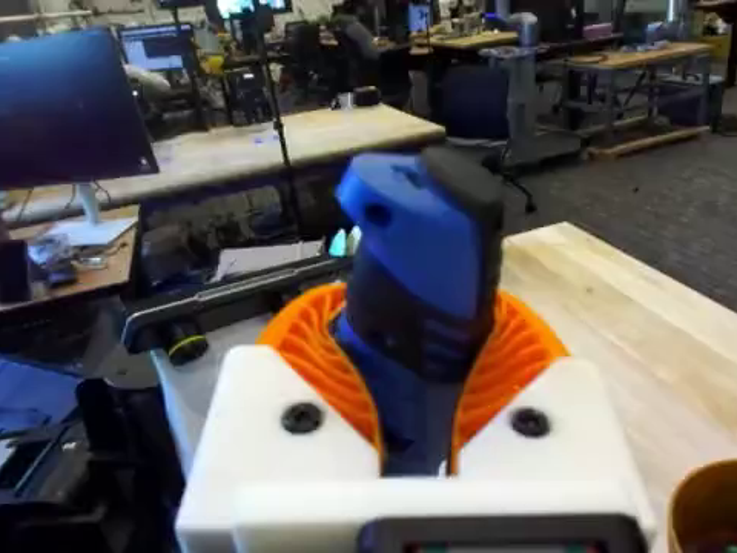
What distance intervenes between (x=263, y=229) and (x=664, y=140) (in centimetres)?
321.3

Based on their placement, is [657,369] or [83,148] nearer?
[657,369]

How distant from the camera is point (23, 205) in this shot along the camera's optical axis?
2.02 metres

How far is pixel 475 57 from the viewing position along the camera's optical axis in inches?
171.70

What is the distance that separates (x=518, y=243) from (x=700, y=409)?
18.94 inches

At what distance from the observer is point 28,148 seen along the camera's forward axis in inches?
61.11

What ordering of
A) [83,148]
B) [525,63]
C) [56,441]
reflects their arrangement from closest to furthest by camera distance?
[56,441]
[83,148]
[525,63]

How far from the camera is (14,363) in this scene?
822 mm

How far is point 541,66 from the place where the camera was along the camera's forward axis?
4370 mm

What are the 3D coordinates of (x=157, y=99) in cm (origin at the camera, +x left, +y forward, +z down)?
(140.6, 385.4, -119.1)

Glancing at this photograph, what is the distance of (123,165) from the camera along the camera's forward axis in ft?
5.14

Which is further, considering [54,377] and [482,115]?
[482,115]

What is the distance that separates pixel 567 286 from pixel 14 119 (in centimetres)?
145.2

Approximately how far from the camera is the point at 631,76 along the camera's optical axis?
4.52 m

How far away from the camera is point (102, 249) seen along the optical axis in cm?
154.2

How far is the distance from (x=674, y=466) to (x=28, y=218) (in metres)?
1.99

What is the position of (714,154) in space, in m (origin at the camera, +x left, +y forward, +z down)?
(-2.557, 3.957, -0.903)
